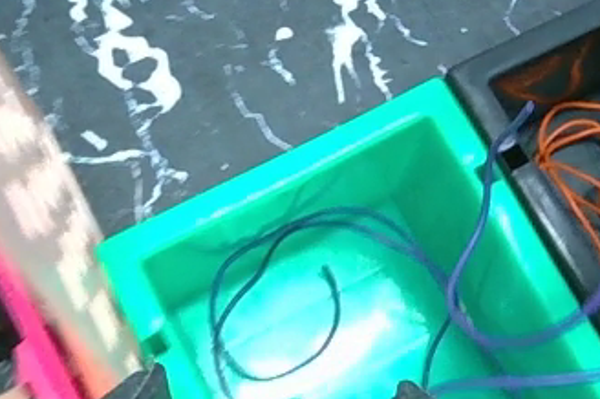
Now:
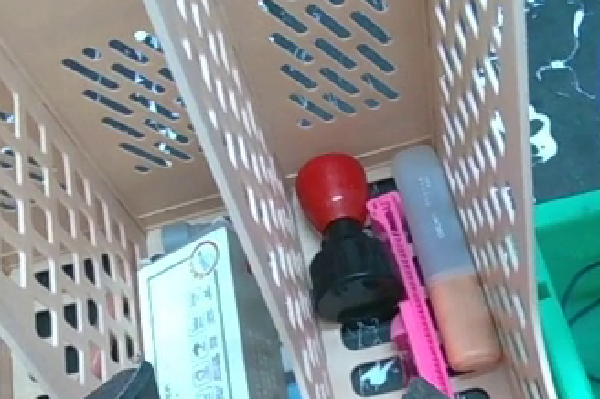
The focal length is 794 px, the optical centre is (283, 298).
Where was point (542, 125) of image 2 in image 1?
[156, 63]
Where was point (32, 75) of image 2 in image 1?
out of view
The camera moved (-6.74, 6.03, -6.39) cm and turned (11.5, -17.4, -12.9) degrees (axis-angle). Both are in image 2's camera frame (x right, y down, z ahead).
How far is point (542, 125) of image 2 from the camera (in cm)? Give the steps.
Match in image 1: (156, 63)
Lens distortion: small
Corrected for the turn = (156, 63) rotated by (-11.5, 17.4, 12.9) degrees = (434, 233)
Disparity in x = 434 - 542 = -108 px
Pixels from centre = 434 - 283 = 151 px
Depth = (focal length * move right - pixels from centre * move ahead) / disparity = (794 * (-6.74) - 151 * (-6.39)) / (-108) = (-5351.56 - (-964.89)) / (-108) = -4386.67 / (-108) = 40.6 cm
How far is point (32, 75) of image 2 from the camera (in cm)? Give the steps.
Match in image 1: out of view, so can't triangulate
Depth ≈ 30.7 cm
